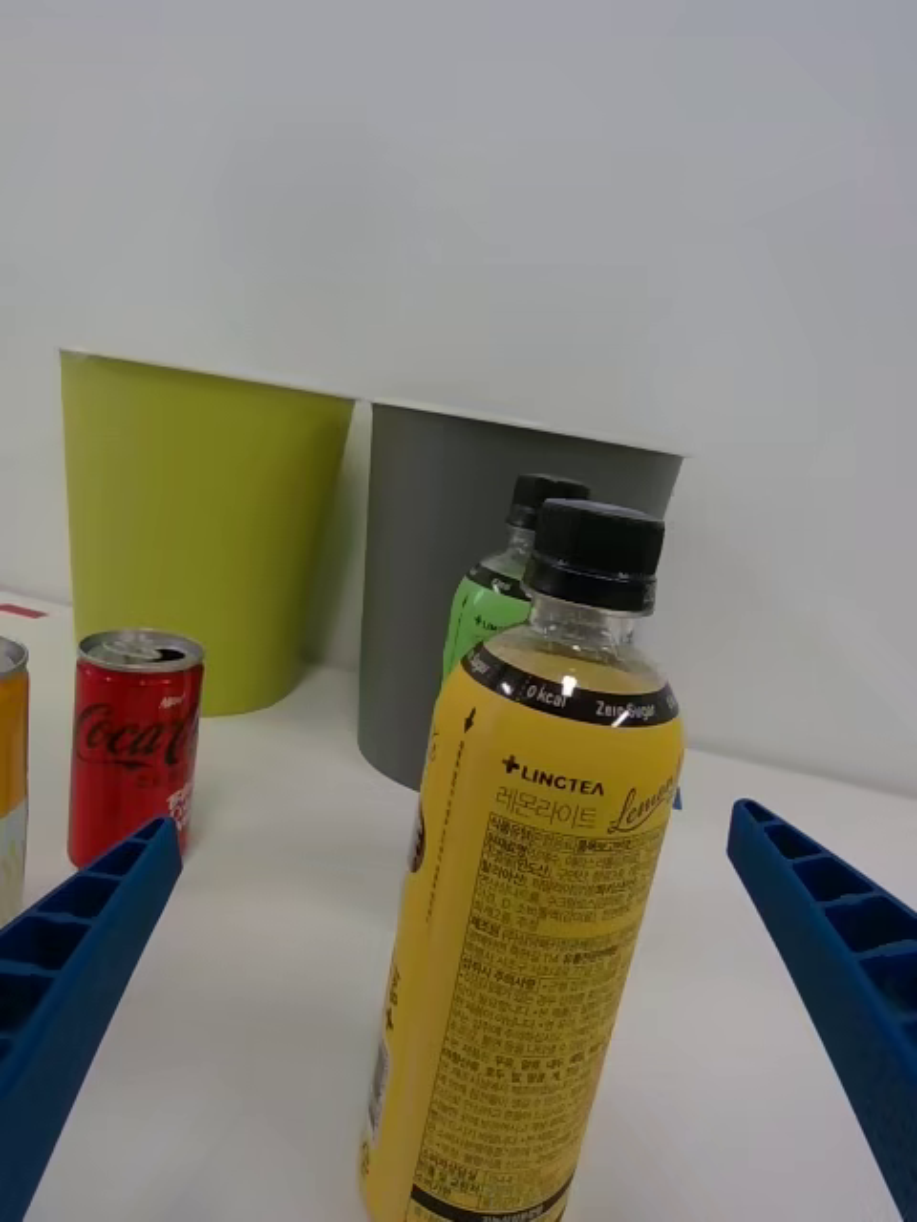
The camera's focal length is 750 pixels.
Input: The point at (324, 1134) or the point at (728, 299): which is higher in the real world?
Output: the point at (728, 299)
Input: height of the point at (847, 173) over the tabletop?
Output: 424 mm
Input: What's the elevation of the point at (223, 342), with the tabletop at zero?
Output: 251 mm
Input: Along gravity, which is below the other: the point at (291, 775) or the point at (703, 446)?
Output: the point at (291, 775)
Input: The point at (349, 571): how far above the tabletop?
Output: 88 mm
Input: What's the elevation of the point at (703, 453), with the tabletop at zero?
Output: 231 mm
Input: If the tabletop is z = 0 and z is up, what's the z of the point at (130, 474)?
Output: 158 mm
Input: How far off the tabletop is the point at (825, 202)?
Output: 406 mm
